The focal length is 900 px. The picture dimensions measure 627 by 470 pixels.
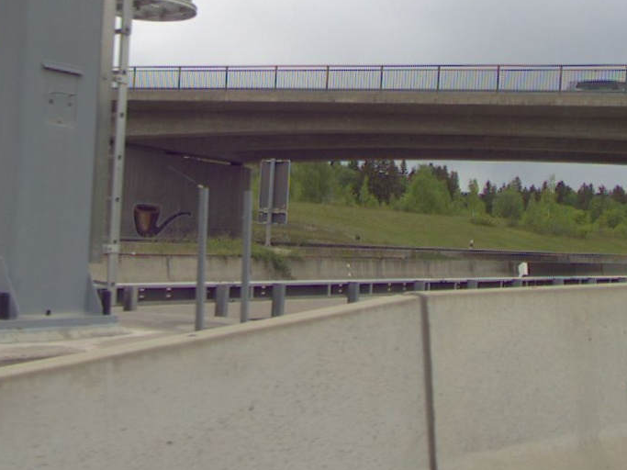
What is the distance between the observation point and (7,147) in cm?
549

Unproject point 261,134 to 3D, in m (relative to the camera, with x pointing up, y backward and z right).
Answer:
(5.33, -50.00, -3.02)

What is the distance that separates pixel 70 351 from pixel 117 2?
7.84 feet

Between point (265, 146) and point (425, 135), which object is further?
point (265, 146)

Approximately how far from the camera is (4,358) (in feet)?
15.8

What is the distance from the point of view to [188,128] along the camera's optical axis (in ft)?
150

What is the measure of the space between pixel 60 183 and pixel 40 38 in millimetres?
904

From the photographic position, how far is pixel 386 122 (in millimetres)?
42806

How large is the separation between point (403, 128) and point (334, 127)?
3.28 m

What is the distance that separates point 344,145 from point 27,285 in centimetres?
4411

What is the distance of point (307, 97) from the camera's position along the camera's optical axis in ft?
137

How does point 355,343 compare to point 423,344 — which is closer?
point 355,343

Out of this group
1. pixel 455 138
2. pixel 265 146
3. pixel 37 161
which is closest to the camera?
pixel 37 161

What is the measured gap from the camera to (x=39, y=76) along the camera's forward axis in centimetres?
556

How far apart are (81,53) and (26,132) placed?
66cm

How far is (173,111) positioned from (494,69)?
1624 centimetres

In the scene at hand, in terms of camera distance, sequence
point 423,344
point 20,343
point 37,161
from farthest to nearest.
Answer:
1. point 37,161
2. point 20,343
3. point 423,344

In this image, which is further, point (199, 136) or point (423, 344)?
point (199, 136)

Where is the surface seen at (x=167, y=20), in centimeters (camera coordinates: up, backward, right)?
(158, -684, -113)

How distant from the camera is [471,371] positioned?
15.1 ft

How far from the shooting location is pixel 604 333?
540 cm

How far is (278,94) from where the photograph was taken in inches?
1659

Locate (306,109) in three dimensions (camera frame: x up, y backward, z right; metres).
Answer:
(5.85, -43.88, -0.46)
